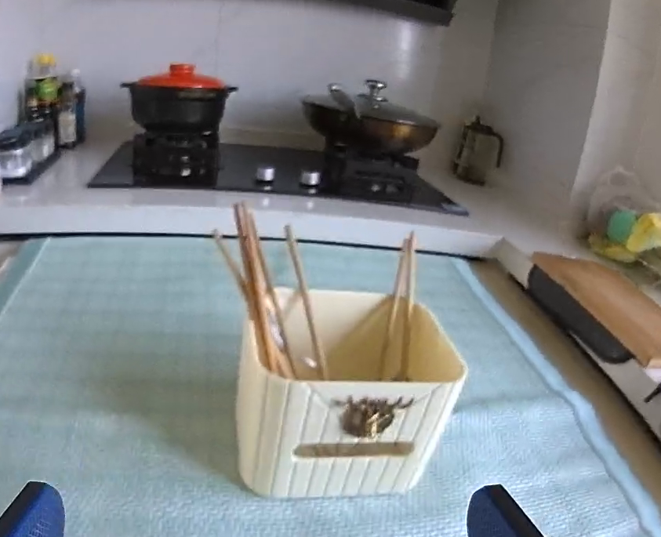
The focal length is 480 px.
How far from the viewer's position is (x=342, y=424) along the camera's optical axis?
32.9 centimetres

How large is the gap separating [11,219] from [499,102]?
4.134 feet

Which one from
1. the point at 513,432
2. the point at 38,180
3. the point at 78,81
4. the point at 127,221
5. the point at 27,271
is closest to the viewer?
the point at 513,432

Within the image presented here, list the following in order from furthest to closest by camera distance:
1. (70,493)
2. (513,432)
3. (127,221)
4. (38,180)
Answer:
(38,180)
(127,221)
(513,432)
(70,493)

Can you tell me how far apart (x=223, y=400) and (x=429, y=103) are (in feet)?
3.882

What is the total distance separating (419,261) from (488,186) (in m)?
0.627

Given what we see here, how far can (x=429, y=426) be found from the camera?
352mm

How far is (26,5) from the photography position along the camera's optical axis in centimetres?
88.7

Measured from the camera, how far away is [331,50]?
1.253 meters

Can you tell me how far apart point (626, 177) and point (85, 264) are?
1136mm

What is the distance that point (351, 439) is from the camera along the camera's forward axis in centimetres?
34.0

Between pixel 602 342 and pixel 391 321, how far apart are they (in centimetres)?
39.6

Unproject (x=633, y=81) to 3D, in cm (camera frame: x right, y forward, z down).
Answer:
(72.4, 92.7, -47.0)

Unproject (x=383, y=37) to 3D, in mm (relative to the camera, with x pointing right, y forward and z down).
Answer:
(167, 1266, -660)

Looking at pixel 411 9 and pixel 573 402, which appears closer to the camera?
pixel 573 402

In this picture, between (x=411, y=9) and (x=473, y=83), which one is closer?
(x=411, y=9)

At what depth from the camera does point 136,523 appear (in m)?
0.307

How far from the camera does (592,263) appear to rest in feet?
2.768

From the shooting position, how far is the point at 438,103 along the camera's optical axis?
138.1 centimetres

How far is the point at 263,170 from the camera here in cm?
91.3

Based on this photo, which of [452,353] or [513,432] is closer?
[452,353]

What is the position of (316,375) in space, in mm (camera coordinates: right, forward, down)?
(-12, 433, 97)

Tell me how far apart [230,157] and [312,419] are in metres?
0.890
